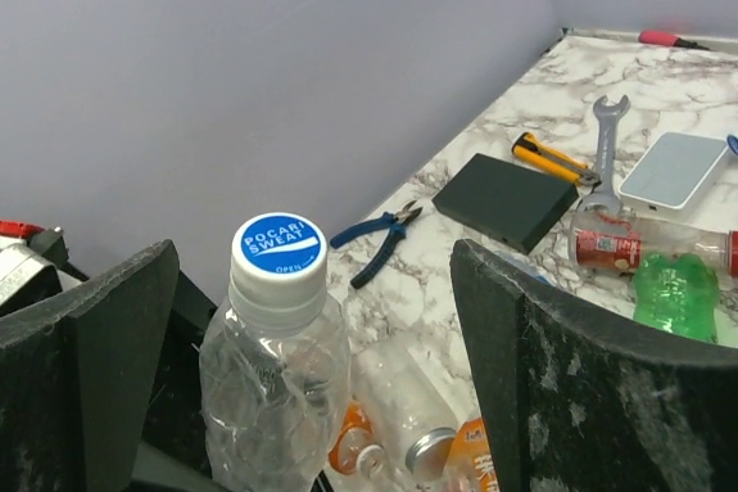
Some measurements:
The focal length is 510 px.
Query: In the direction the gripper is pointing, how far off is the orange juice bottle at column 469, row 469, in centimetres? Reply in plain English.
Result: Estimated 0.5 cm.
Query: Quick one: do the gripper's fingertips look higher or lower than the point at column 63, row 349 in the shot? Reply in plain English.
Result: The gripper's fingertips are higher in the shot.
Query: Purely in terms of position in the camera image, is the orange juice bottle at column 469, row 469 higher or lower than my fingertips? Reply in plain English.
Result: In the camera image, the orange juice bottle at column 469, row 469 appears lower than the fingertips.
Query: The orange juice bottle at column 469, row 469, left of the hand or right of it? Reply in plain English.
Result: The answer is right.
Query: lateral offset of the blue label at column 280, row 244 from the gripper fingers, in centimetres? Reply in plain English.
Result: Estimate: 0.9 cm to the left.
